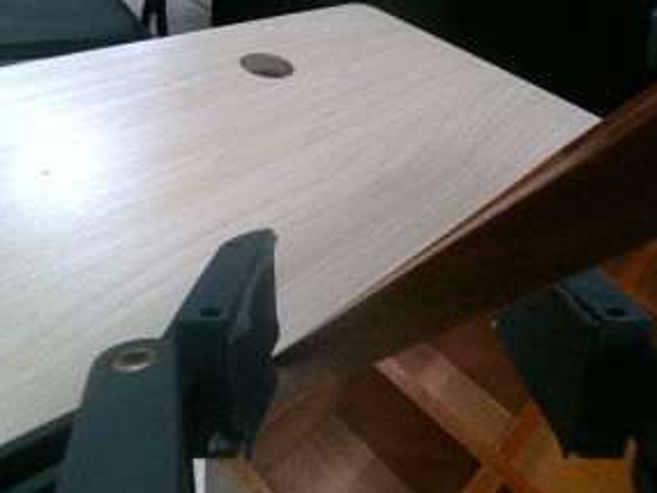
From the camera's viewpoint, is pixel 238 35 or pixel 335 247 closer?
pixel 335 247

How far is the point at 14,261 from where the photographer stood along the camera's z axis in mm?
247

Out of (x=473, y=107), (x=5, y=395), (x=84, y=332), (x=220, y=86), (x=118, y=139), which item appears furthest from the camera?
(x=473, y=107)

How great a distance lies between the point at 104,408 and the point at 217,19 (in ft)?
5.055

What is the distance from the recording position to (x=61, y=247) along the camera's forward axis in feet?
0.849

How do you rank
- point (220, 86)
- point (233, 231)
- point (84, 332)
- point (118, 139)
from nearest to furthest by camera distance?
point (84, 332) < point (233, 231) < point (118, 139) < point (220, 86)

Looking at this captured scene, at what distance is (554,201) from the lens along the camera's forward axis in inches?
1.86

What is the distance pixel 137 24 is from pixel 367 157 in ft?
2.729

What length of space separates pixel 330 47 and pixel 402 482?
43.0 cm

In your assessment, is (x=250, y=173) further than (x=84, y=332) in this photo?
Yes

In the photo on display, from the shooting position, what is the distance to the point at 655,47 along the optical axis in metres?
0.218

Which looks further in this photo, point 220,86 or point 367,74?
point 367,74

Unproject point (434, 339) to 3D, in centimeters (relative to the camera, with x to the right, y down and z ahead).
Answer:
(5.5, 4.8, 25.9)

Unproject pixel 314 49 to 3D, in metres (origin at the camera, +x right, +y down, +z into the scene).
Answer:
(-0.014, -0.198, 0.498)

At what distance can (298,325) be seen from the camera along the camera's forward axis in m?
0.250

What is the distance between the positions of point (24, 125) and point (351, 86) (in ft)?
0.863

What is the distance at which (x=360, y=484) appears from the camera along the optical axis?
7.92 inches

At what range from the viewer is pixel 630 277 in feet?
0.824

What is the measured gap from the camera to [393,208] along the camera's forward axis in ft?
1.099

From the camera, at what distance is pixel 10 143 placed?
30.9 centimetres

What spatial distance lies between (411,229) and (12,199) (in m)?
0.232

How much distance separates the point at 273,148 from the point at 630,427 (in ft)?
1.034

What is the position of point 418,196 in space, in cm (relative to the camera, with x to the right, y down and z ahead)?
(6.3, -3.5, 35.1)
